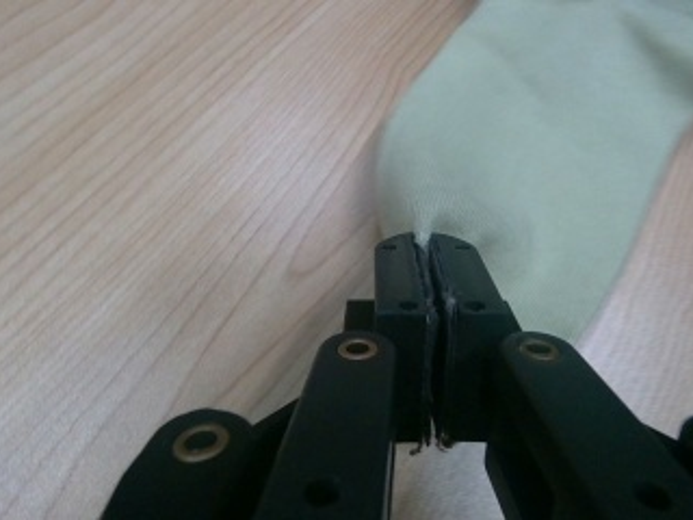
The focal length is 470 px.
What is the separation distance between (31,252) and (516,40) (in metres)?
0.159

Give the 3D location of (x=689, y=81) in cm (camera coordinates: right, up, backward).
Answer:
(11.9, 6.2, -15.4)

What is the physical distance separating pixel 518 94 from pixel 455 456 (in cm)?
10.9

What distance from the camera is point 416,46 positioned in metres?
0.162

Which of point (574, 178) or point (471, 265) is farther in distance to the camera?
point (574, 178)

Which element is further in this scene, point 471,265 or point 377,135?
point 377,135

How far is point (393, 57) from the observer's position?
0.159m

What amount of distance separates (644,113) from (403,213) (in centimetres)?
9.8

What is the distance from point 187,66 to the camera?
153mm

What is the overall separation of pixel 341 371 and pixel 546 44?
0.474 ft

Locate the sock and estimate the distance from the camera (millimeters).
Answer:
[555,139], 138 millimeters

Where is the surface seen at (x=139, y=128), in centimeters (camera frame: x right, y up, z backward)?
(-6.0, 3.8, -14.2)

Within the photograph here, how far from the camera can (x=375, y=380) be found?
0.212 ft

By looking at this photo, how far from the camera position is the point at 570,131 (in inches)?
5.52

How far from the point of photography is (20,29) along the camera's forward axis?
0.157m

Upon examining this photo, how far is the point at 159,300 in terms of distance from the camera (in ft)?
0.391

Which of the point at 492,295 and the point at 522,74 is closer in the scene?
the point at 492,295

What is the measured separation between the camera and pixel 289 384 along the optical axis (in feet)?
0.365
